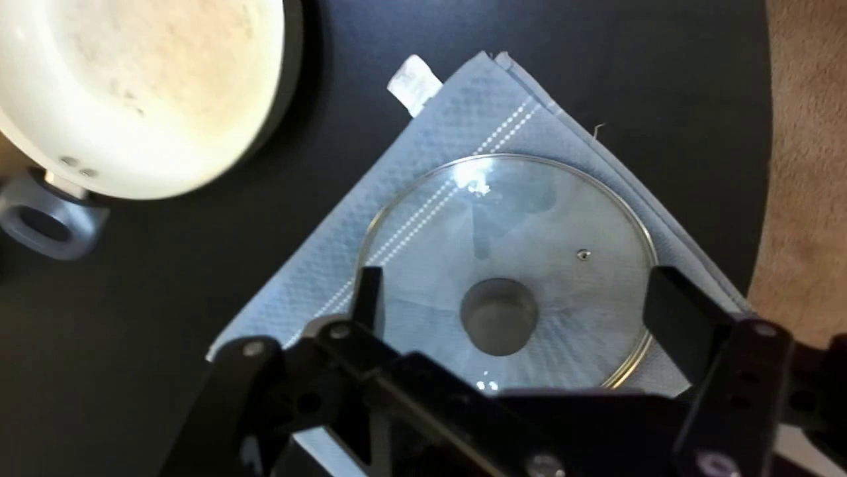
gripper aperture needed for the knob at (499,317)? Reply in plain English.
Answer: The breadth of the knob at (499,317) is about 6.8 centimetres.
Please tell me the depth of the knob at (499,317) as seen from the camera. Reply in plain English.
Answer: The distance between the lens and the knob at (499,317) is 40.4 centimetres.
